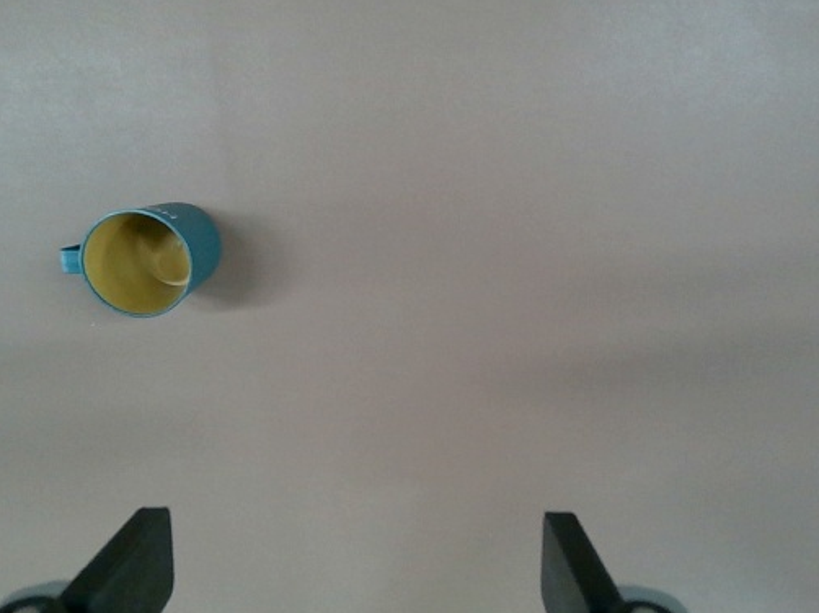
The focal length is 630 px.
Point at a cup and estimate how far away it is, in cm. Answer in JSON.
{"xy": [146, 256], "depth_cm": 55.5}
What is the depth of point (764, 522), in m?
0.636
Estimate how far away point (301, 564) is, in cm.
63.6
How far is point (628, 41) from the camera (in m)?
0.526
